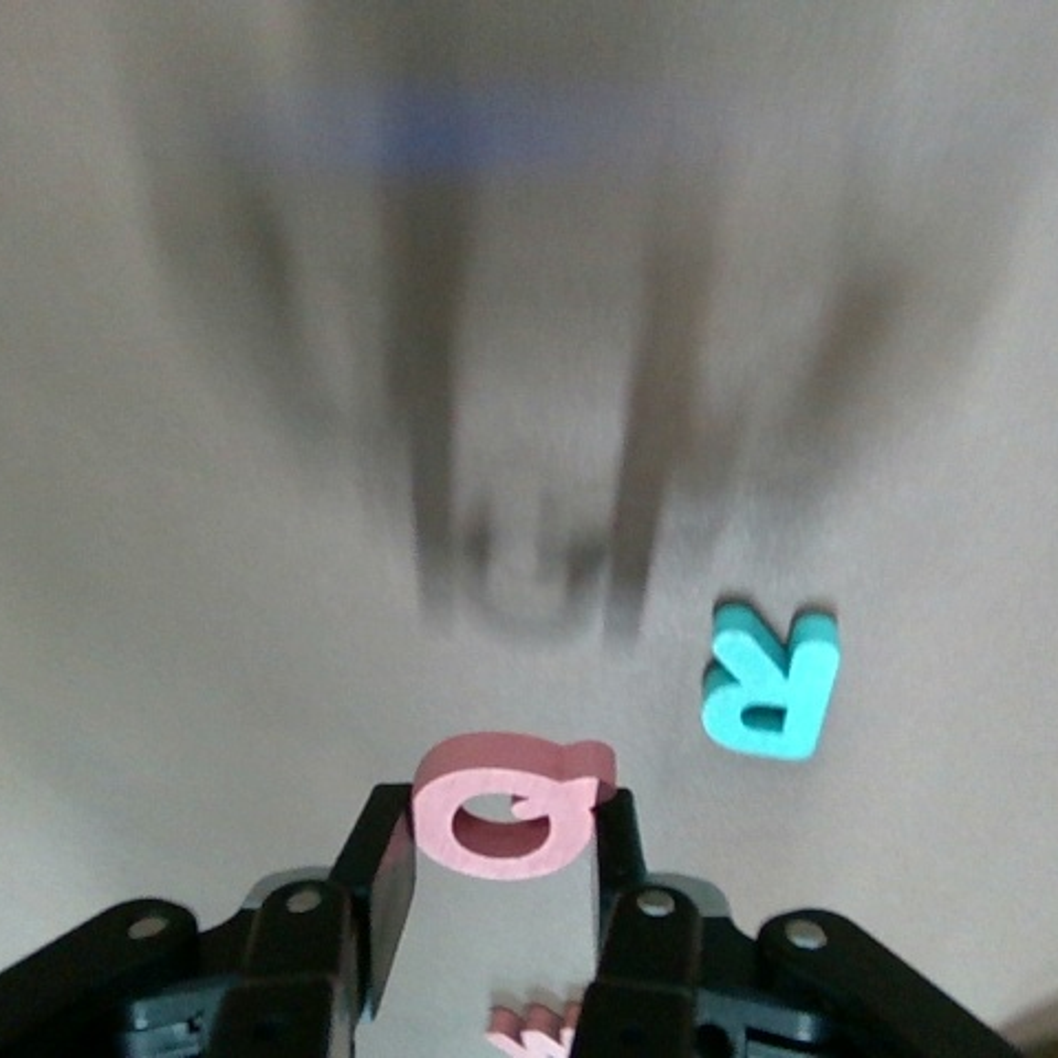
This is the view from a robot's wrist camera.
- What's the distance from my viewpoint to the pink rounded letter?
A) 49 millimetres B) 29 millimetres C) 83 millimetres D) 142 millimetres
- D)
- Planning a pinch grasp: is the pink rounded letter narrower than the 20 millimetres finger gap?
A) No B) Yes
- A)
